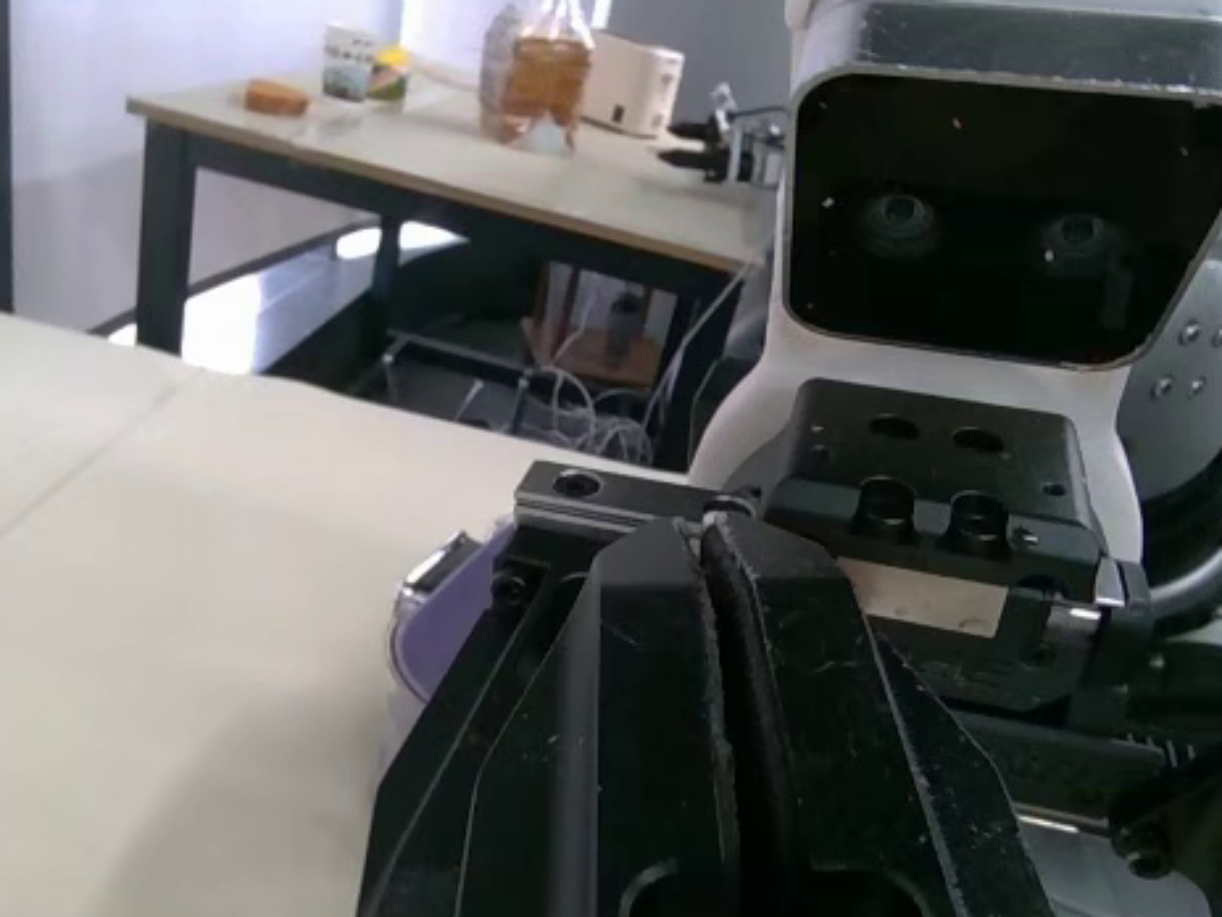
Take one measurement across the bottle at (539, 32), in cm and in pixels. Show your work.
True span: about 12.1 cm
Edges: (492, 23), (590, 43)
Apparent span = sqrt((590 - 492)^2 + (43 - 23)^2) = 100 px
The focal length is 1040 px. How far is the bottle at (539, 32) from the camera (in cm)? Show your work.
Distance from the camera = focal length * true span / apparent span = 1040 * 12.1 / 100 = 125.8 cm
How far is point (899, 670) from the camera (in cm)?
7.2
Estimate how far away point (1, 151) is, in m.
0.993
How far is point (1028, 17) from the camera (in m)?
0.092
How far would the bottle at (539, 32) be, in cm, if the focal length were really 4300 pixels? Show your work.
Distance from the camera = focal length * true span / apparent span = 4300 * 12.1 / 100 = 520.3 cm
